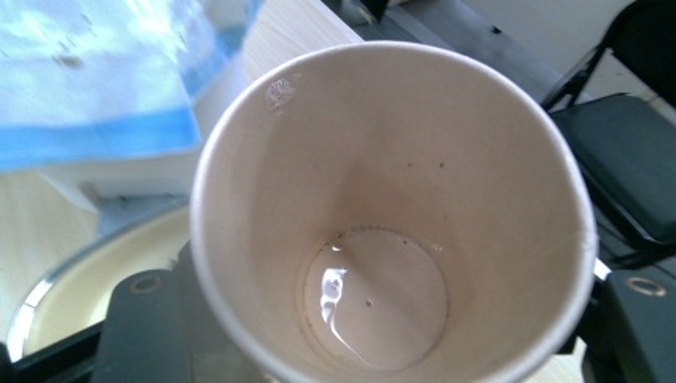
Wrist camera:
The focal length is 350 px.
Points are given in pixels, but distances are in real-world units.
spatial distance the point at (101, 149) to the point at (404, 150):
136 millimeters
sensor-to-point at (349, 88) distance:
98 millimeters
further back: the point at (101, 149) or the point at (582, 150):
the point at (582, 150)
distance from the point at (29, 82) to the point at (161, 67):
56 millimeters
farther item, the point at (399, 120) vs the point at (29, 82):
the point at (29, 82)
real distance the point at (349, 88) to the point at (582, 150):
934 millimeters
